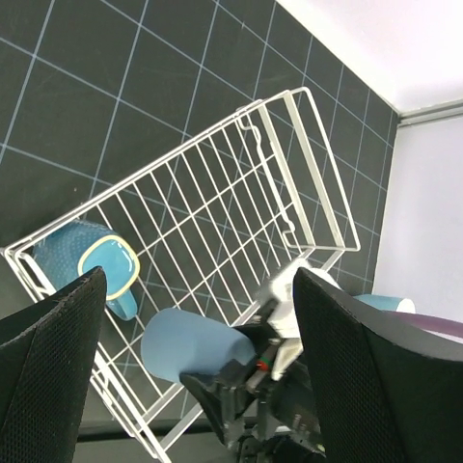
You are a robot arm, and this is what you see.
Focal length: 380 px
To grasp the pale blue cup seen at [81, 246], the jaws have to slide left.
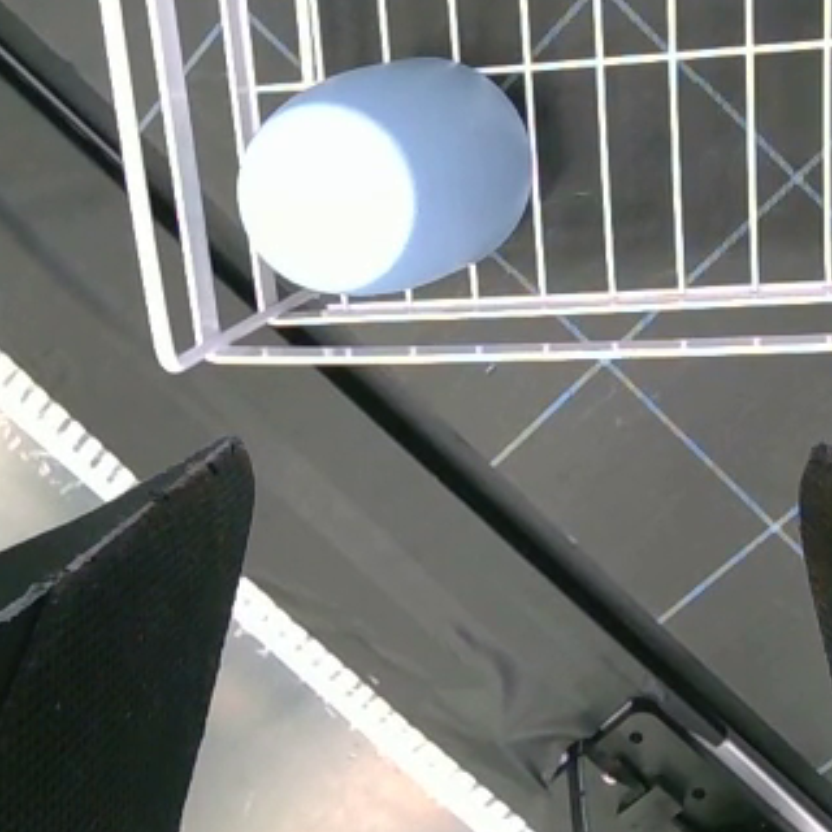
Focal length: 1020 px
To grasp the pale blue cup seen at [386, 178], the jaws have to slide left.
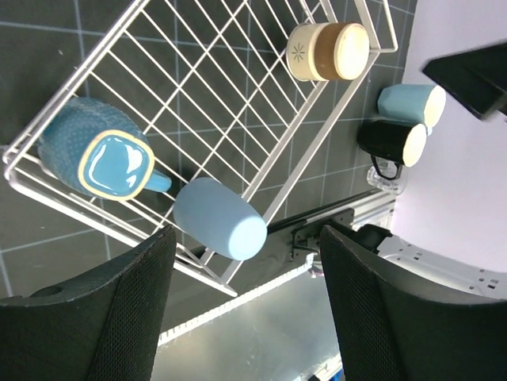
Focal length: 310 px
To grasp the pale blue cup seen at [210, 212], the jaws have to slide left.
